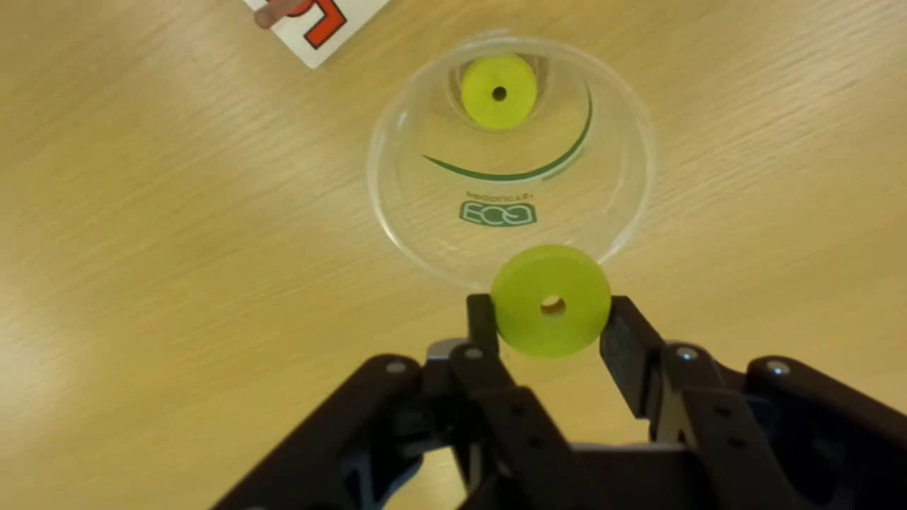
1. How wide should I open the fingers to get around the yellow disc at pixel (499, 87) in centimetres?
Approximately 3.7 centimetres
